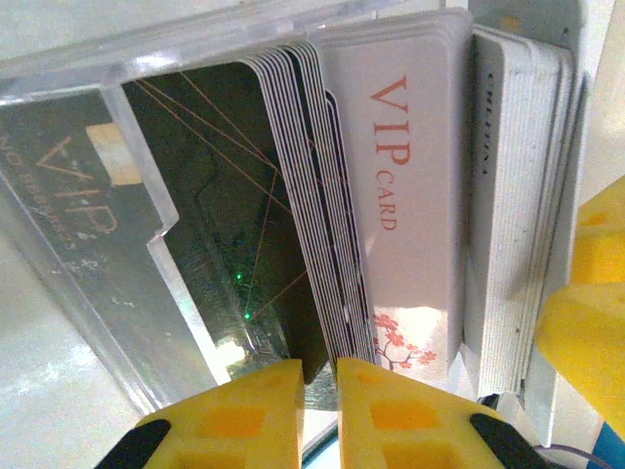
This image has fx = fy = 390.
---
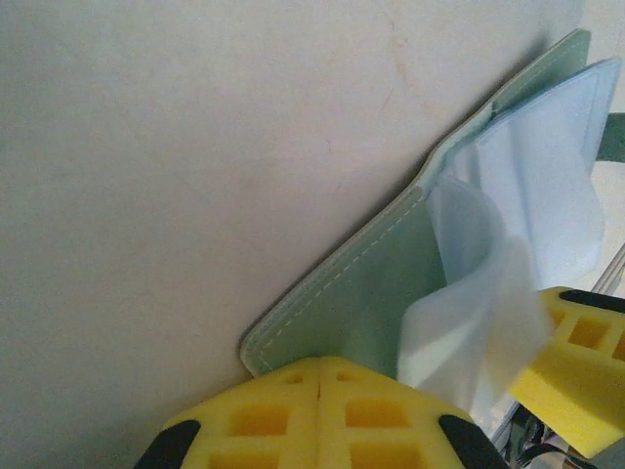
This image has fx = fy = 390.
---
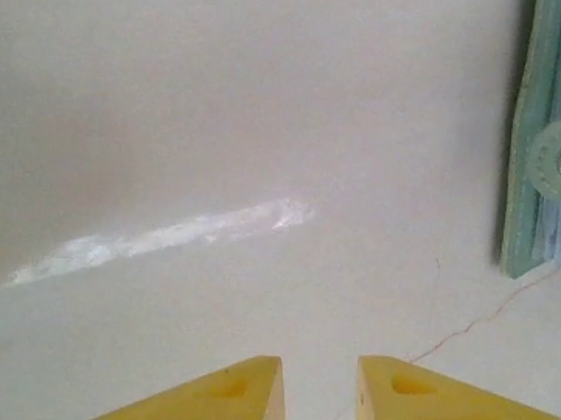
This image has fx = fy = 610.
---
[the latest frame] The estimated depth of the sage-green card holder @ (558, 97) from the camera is 16.1 centimeters.
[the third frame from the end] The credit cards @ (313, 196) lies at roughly 6.8 centimeters from the camera.
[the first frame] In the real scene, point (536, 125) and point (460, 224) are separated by 2.4 centimeters, point to point.
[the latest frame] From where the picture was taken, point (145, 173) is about 12.2 centimeters away.
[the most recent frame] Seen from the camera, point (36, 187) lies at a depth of 11.2 centimeters.
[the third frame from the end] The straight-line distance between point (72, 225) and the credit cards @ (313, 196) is 5.1 centimeters.
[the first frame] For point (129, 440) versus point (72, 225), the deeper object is point (72, 225).
